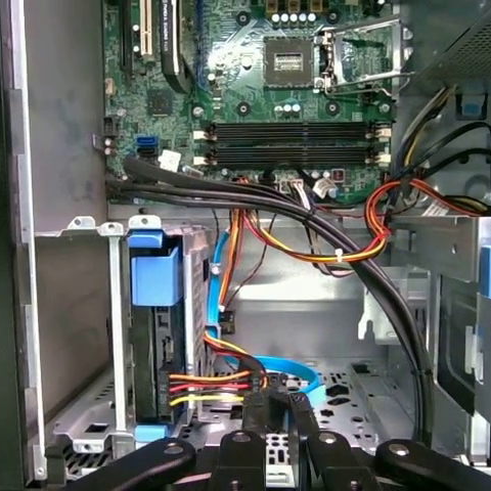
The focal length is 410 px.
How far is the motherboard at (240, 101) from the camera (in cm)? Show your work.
True size ~ 24.4 cm
Opposite edges: (105, 101), (392, 101)
Size in pixels = 392 - 105 = 287 px
Depth = focal length * true size / size in pixels = 410 * 24.4 / 287 = 34.9 cm
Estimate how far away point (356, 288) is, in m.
0.368
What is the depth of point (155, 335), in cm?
22.0
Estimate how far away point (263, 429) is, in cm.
12.4
